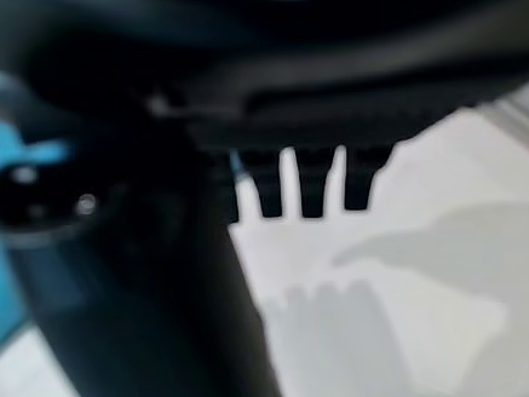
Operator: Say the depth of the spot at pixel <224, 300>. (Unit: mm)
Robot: 63 mm
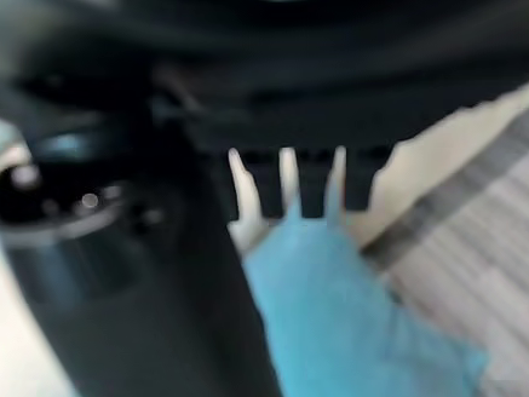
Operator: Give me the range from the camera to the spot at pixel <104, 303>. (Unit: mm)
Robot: 63 mm
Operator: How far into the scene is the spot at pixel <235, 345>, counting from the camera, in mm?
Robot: 76 mm
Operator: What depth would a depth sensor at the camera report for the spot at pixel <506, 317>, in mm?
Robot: 588 mm
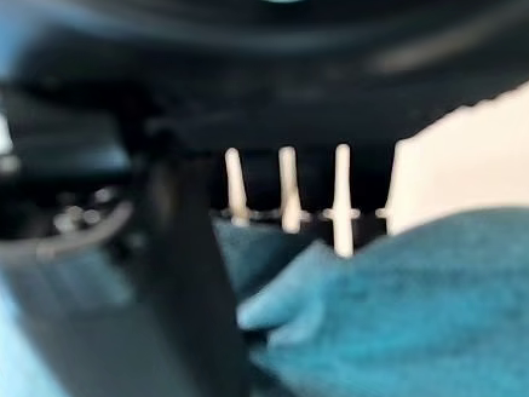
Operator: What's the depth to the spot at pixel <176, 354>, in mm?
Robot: 71 mm
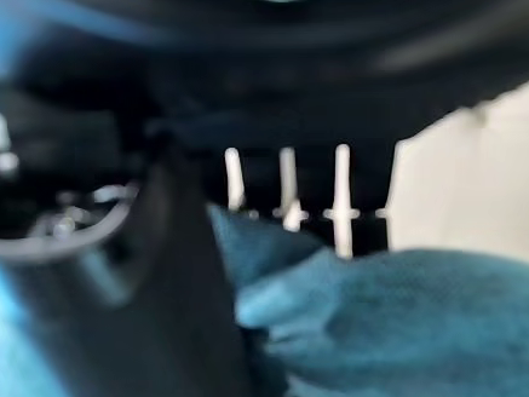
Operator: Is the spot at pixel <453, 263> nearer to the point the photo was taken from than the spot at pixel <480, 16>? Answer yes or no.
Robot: no
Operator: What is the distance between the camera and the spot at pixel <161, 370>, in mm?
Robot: 73 mm
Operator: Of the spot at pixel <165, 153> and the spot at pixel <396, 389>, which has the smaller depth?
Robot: the spot at pixel <165, 153>
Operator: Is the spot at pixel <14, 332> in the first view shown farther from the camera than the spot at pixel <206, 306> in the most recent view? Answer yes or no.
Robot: yes
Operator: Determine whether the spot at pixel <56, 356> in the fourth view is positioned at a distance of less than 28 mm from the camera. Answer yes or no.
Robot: no
